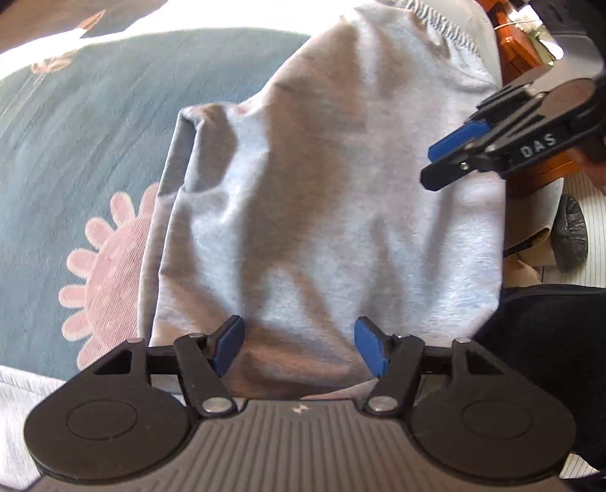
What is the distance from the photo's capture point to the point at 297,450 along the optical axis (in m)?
0.048

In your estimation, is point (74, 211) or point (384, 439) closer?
point (384, 439)

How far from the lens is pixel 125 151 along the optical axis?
0.560ft

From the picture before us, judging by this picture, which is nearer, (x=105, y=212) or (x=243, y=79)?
(x=105, y=212)

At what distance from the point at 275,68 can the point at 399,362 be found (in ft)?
0.792

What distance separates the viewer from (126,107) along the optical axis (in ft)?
0.574

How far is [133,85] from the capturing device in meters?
0.179

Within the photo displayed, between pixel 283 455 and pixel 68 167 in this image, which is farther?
pixel 68 167

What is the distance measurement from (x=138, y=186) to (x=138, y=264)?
55 mm

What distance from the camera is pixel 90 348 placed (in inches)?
5.71

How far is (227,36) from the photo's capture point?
206 millimetres

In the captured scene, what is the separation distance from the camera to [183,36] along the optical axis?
19.6cm

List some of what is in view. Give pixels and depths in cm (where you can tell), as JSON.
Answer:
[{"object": "blue-grey bedspread", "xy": [87, 159], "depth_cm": 16.2}, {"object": "dark trouser leg", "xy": [549, 341]}]

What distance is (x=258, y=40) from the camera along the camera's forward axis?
0.212 m

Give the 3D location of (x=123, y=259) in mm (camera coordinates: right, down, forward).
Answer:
(-117, 3, 161)

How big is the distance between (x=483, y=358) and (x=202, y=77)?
0.859 ft

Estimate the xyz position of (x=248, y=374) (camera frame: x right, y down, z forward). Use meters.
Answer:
(-0.026, 0.060, 0.133)

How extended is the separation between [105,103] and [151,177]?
3.77 inches
